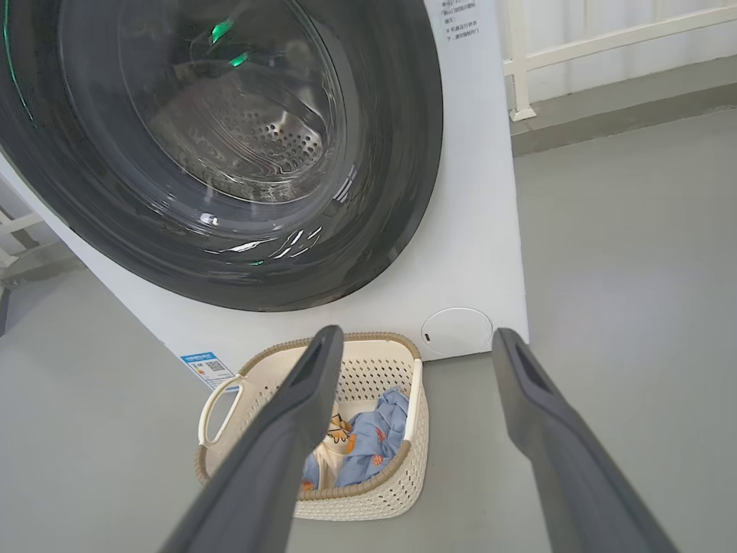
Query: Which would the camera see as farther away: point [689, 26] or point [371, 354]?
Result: point [689, 26]
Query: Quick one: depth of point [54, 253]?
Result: ~64.2 in
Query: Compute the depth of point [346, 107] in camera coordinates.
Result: ~15.2 in
